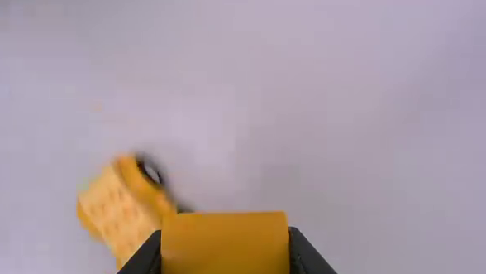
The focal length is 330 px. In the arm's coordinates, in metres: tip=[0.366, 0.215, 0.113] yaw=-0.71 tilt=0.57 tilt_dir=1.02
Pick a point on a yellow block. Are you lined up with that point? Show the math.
Yellow block: at (226, 261)
Spot straight below the gripper: (224, 247)
Offset right in the picture ≈ 0.002 m
Offset up in the picture ≈ 0.001 m
Picture right, in the arm's axes = (cos(yaw), sin(yaw)) = (cos(-0.71), sin(-0.71)) = (0.758, -0.652)
Picture up, in the arm's axes = (-sin(yaw), cos(yaw)) = (0.652, 0.758)
Move = offset right × picture right + offset up × picture up = 0.002 × (0.758, -0.652) + 0.001 × (0.652, 0.758) = (0.002, -0.001) m
Target = tip + move = (0.366, 0.215) + (0.002, -0.001) = (0.368, 0.214) m
Length of the move = √(0.002² + (-0.001)²) = 0.002 m
Lined up (within 0.02 m)? 0.002 < 0.02, so yes
